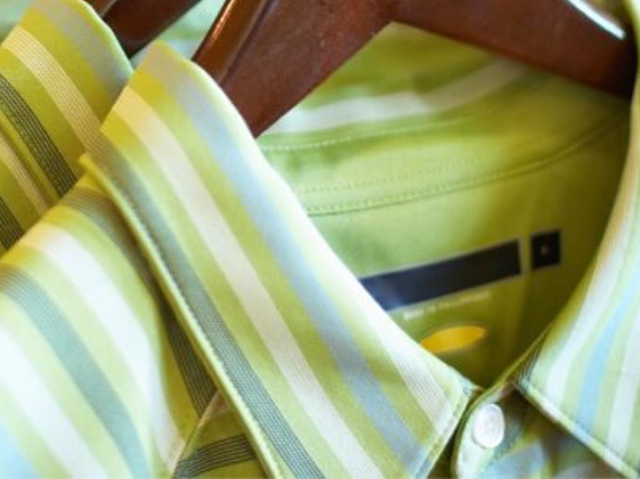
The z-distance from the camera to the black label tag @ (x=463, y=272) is 83 centimetres.
